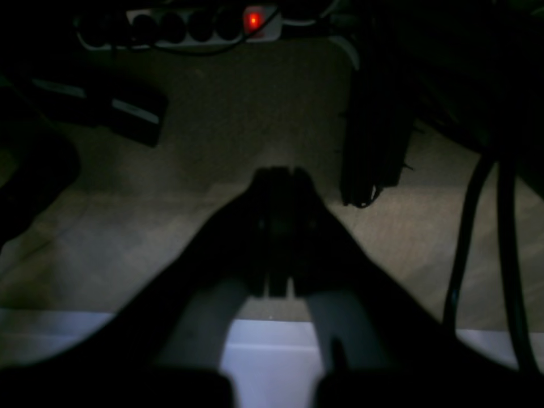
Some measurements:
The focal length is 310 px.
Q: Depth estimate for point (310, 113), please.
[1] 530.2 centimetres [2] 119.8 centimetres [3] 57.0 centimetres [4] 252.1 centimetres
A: [3]
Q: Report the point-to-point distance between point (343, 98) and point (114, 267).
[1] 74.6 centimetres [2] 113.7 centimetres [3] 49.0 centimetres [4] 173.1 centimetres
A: [1]
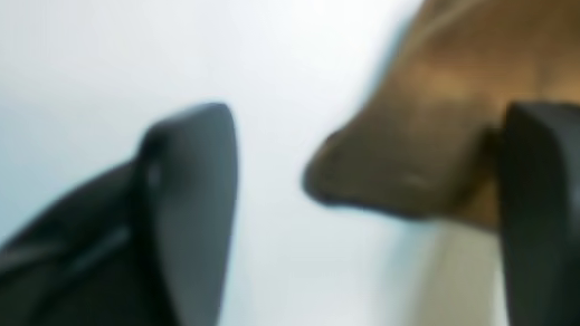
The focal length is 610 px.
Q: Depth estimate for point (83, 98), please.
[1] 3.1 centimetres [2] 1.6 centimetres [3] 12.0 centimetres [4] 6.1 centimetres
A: [3]
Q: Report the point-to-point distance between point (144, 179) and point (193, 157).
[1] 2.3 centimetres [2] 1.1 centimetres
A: [2]
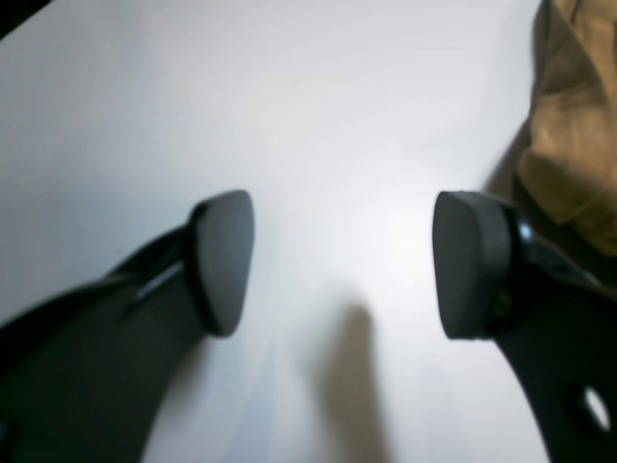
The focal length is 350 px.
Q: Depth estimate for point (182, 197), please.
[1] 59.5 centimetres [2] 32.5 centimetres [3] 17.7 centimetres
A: [3]
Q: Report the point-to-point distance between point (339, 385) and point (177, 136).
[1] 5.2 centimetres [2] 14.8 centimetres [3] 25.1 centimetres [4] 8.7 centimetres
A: [2]
